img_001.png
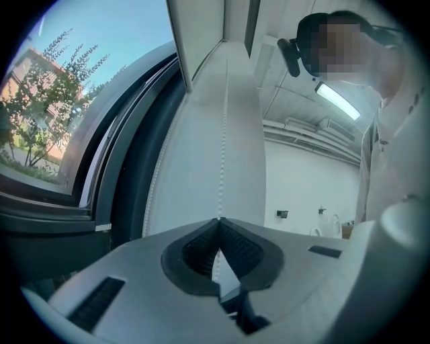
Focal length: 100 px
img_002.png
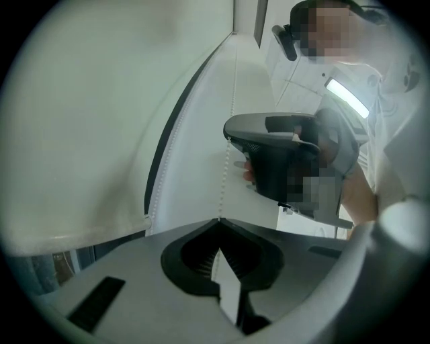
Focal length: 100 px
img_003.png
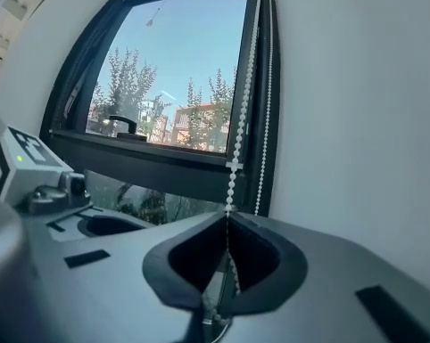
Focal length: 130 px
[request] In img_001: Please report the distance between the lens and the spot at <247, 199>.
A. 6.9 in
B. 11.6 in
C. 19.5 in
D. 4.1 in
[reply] A
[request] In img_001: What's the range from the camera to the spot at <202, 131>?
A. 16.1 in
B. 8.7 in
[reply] B
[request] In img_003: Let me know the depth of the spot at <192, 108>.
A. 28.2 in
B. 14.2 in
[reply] B
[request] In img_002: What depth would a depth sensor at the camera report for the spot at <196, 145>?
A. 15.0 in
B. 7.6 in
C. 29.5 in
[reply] B
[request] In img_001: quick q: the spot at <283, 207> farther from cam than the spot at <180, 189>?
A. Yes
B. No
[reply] A
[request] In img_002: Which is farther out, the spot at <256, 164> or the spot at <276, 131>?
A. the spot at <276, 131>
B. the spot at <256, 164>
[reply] B
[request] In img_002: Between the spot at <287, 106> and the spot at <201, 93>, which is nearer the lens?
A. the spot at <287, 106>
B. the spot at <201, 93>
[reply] B
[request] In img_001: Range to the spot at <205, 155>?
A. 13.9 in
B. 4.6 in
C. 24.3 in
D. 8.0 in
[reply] D
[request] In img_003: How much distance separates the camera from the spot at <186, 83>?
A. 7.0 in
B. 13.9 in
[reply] B
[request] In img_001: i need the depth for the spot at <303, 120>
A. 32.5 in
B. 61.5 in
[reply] B
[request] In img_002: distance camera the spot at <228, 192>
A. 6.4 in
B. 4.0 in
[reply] A
